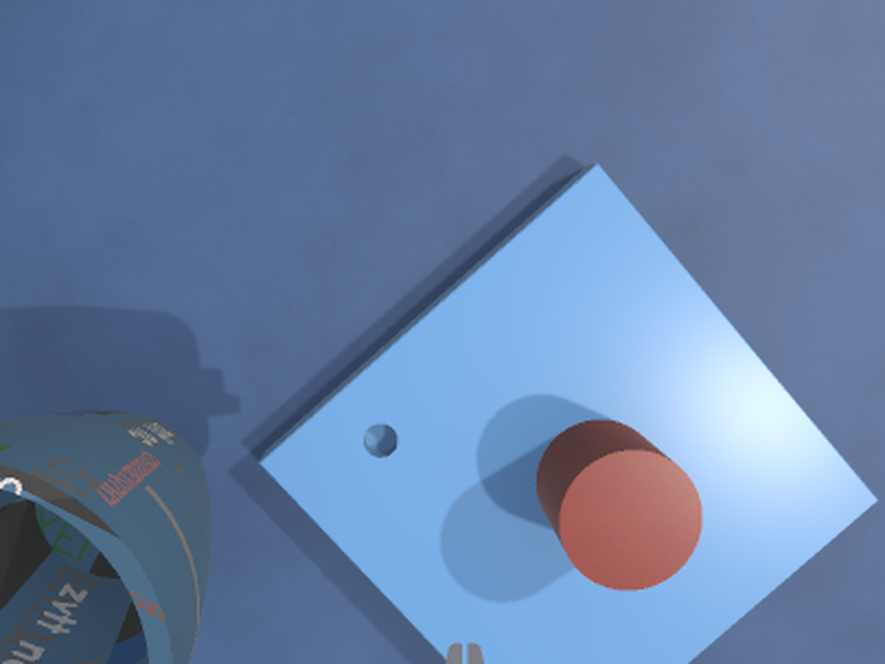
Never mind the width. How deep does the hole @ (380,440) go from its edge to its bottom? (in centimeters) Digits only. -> 0.9
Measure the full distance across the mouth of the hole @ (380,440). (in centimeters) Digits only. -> 1.1
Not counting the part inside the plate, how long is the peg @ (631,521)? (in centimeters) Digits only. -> 4.1
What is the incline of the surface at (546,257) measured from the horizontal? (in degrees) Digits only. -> 0
